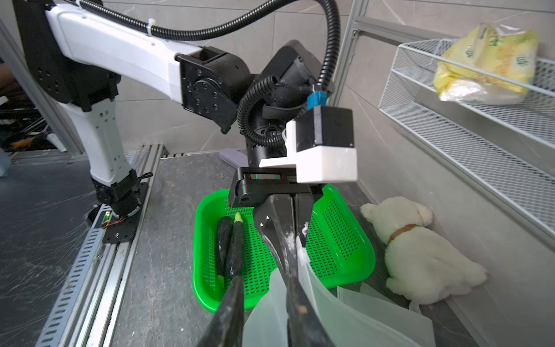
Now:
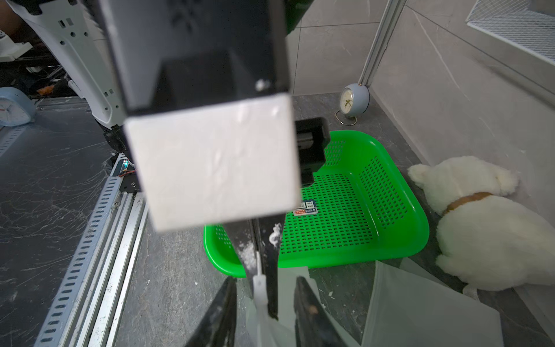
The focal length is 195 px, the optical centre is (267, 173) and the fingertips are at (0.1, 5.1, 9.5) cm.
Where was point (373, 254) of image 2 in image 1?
[337, 281]
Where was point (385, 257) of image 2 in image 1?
[345, 283]
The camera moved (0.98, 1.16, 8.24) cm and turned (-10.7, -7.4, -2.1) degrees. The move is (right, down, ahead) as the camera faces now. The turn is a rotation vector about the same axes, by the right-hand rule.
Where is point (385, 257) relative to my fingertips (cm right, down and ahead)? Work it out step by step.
In image 1: (345, 283)
Lens distortion: small
Without the rotation = (345, 283) rotated by (10.7, 7.4, 2.1) degrees = (364, 247)
Disparity in x = 364 - 385 = -21 px
Pixels from centre = 364 - 267 = 97 px
Depth = (focal length · move right - pixels from centre · move ahead) / disparity = (195 · 0.98 - 97 · 8.24) / (-21) = (191.1 - 799.28) / (-21) = -608.18 / (-21) = 29.0 cm
Right of the camera ≈ 17.7 cm
Down from the camera ≈ 11.7 cm
From the fingertips = (right, down, depth) - fingertips = (17.7, 11.7, 29.0) - (0.1, 5.1, 9.5) = (17.6, 6.6, 19.5) cm
Between the fingers? no
